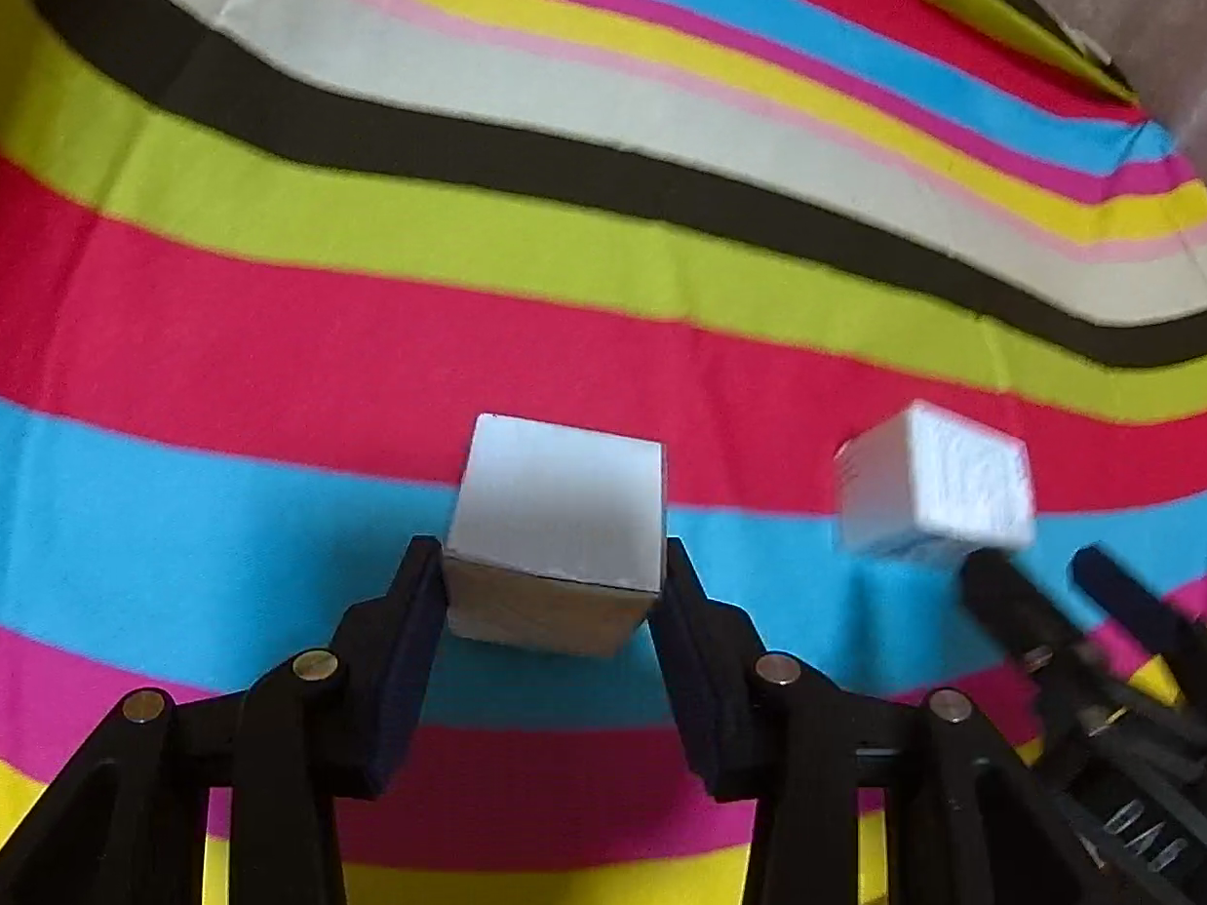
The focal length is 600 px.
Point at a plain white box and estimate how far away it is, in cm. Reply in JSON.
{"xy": [558, 529], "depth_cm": 10.6}
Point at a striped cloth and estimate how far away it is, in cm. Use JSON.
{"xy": [259, 325], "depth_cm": 16.4}
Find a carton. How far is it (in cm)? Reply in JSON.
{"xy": [932, 489], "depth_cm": 14.9}
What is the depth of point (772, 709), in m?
0.071
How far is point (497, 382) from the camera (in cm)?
17.6
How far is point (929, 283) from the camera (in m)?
0.256
